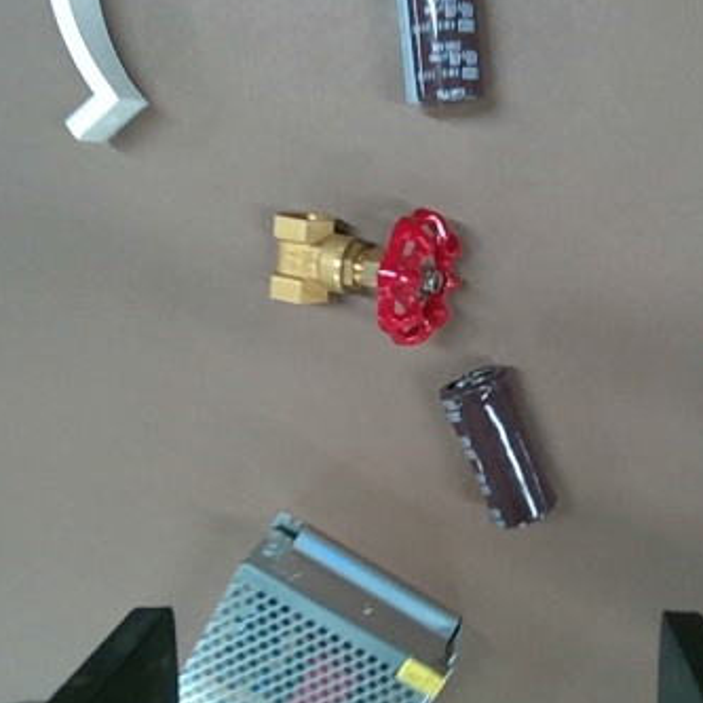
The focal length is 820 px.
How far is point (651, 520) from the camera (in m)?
0.353
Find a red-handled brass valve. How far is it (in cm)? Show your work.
Location: (324, 262)
Edge pixels: (278, 268), (457, 280)
Span in pixels = √((457 − 278)² + (280 − 268)²) = 179 px
Physical span ≈ 7.1 cm
Depth = focal length × physical span ÷ span in pixels = 820 × 7.1 ÷ 179 = 32.5 cm
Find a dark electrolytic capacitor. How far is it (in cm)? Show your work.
Location: (478, 400)
Edge pixels: (470, 371), (531, 522)
Span in pixels = √((531 − 470)² + (522 − 371)²) = 163 px
Physical span ≈ 6.6 cm
Depth = focal length × physical span ÷ span in pixels = 820 × 6.6 ÷ 163 = 33.2 cm
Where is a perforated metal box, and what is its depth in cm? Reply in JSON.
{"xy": [319, 663], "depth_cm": 35.1}
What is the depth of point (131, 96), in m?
0.325
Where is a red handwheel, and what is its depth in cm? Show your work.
Location: (416, 275)
Edge pixels: (410, 345), (425, 209)
Span in pixels = √((425 − 410)² + (345 − 209)²) = 137 px
Physical span ≈ 5.2 cm
Depth = focal length × physical span ÷ span in pixels = 820 × 5.2 ÷ 137 = 31.1 cm
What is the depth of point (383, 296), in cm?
29.6
